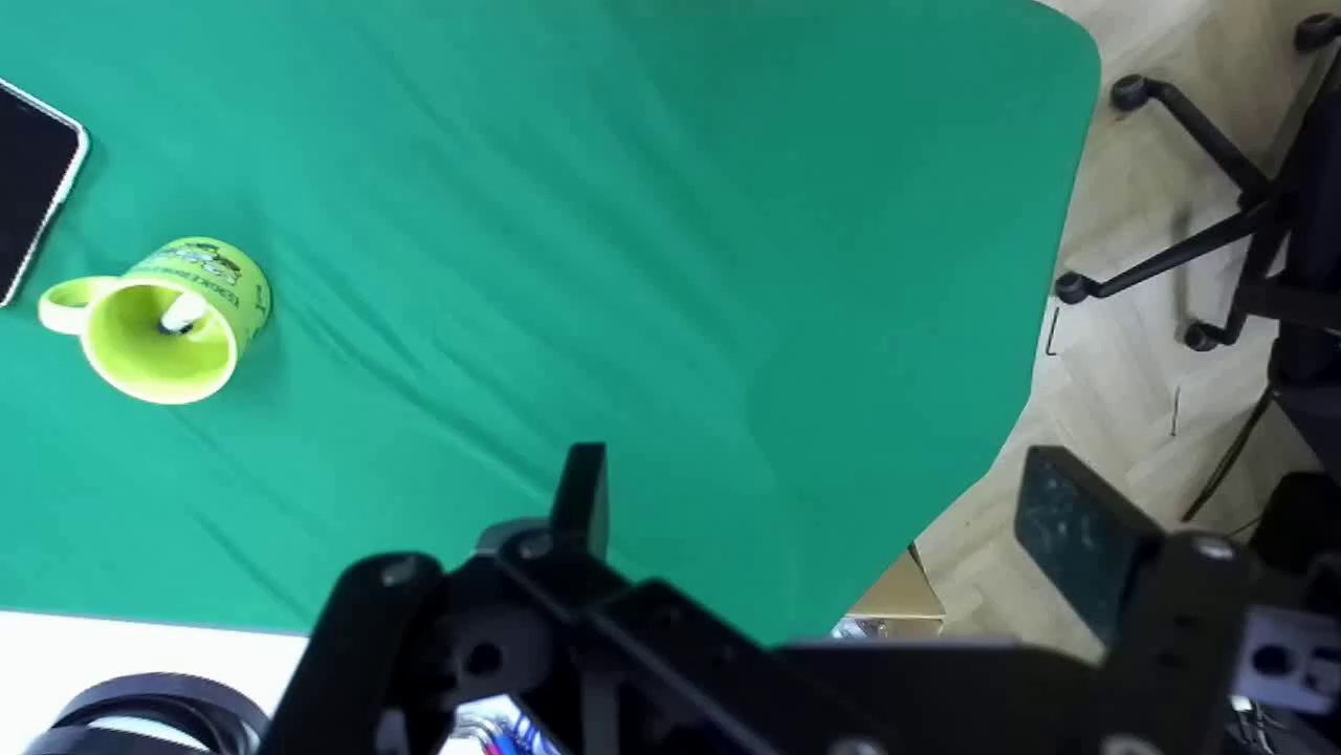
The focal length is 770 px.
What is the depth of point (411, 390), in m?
0.640
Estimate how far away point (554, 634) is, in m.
0.104
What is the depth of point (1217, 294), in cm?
185.0
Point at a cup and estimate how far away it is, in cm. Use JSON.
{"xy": [165, 321], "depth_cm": 53.7}
